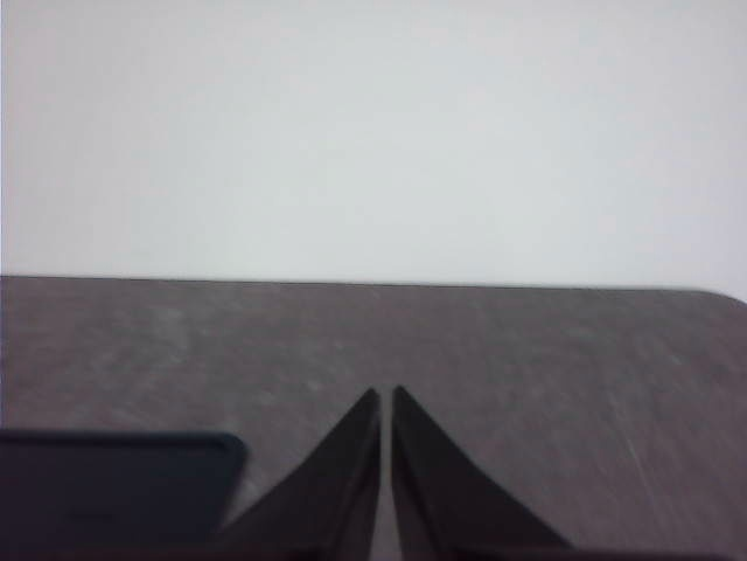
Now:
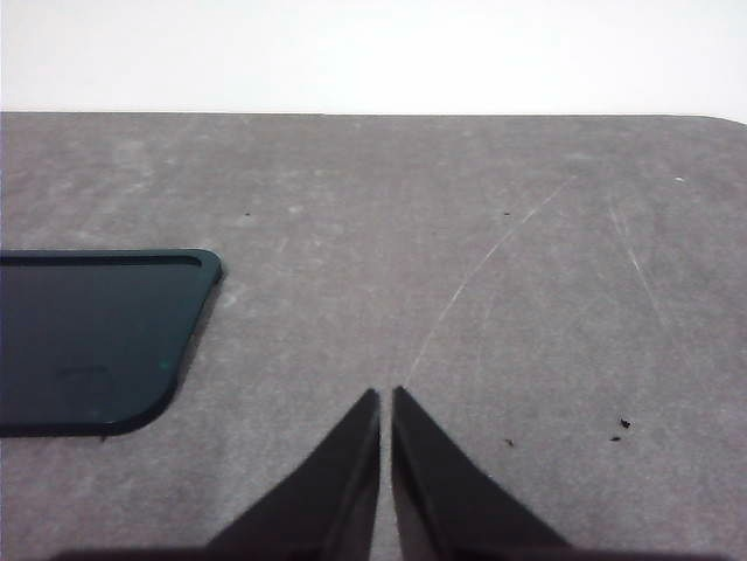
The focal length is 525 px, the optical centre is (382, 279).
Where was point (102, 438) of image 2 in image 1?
out of view
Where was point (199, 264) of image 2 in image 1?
[223, 450]
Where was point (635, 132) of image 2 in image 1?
[633, 306]
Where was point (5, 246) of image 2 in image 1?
[50, 422]
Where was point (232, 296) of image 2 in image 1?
[252, 484]
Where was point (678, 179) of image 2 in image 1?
[675, 360]
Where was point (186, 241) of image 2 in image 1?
[213, 420]
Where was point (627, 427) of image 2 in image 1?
out of view
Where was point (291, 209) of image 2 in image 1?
[311, 386]
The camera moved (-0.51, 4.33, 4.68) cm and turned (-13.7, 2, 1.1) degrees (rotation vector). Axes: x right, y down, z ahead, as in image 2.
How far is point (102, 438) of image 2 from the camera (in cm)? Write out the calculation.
In image 1: out of view, so can't triangulate
Depth ≈ 25.2 cm
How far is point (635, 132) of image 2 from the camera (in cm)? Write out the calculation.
In image 1: (633, 306)
Lens distortion: small
Corrected for the turn = (633, 306) rotated by (13.7, -2, -1.1) degrees = (614, 175)
Parallax in y = 175 - 132 = 43 px
Pixels from centre = 175 - 279 = -104 px
Depth = (focal length * move down - pixels from centre * move ahead) / parallax = (525 * 4.33 - (-104) * 4.68) / 43 = (2273.25 - (-486.72)) / 43 = 2759.97 / 43 = 64.2 cm
